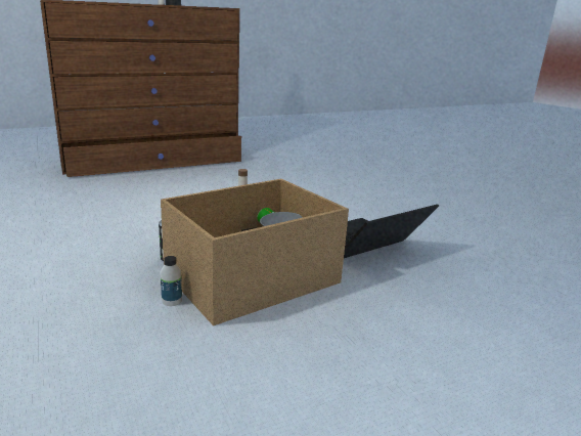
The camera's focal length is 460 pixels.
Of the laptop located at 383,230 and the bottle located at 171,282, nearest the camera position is the bottle.
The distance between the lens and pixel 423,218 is 1.48 metres.
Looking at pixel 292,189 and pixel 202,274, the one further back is pixel 292,189.
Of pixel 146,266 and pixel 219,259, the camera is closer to pixel 219,259.
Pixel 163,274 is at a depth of 1.09 metres.
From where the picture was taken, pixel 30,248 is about 1.36 metres away.
